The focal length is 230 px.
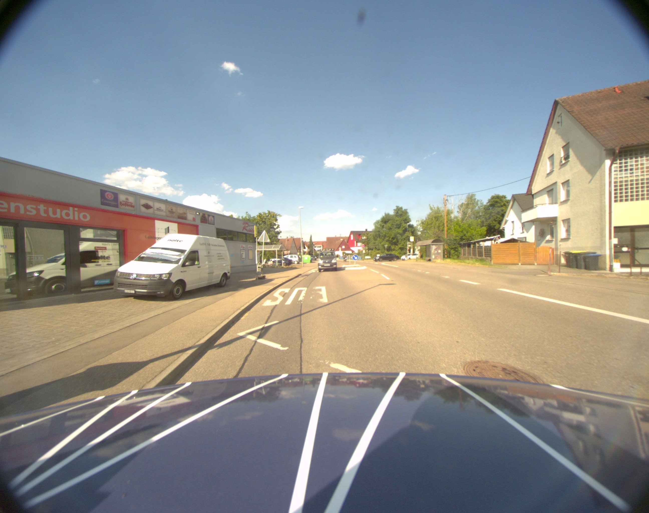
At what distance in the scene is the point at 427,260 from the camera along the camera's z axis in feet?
86.3

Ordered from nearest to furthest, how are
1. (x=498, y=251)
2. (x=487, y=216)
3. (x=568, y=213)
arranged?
(x=568, y=213) → (x=498, y=251) → (x=487, y=216)

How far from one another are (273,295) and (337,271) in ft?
34.6

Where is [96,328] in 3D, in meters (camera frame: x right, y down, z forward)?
(-5.36, 1.62, 5.32)

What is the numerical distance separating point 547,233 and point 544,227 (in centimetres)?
55

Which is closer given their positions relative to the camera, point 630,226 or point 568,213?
point 630,226

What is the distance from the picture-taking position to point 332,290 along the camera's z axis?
10715 millimetres

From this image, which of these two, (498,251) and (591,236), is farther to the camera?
(498,251)

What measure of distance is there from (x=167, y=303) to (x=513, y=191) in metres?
46.7

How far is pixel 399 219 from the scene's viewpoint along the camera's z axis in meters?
51.5

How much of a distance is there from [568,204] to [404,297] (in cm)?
1709

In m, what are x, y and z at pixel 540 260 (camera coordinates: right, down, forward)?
(17.25, 0.10, 18.35)

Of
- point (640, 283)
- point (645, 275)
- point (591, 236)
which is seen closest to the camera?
point (640, 283)

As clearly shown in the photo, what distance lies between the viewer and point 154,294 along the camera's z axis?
724cm

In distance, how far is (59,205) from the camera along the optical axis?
863cm

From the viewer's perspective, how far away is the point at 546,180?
18.6 metres

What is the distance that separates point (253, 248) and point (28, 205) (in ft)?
51.2

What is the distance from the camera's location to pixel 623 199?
12367mm

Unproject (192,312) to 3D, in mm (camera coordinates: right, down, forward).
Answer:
(-3897, 1574, 6657)

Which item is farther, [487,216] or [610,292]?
[487,216]

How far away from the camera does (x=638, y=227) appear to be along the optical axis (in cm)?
1254

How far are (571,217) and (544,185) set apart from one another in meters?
4.96

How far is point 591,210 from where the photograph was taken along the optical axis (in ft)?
44.9
